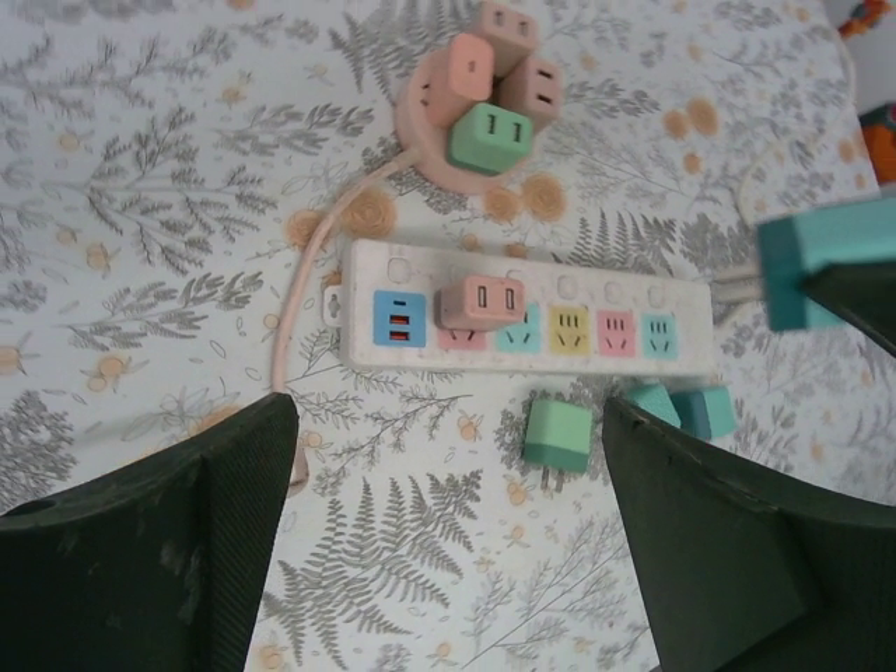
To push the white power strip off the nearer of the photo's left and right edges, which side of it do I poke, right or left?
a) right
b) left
b
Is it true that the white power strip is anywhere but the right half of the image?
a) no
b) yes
a
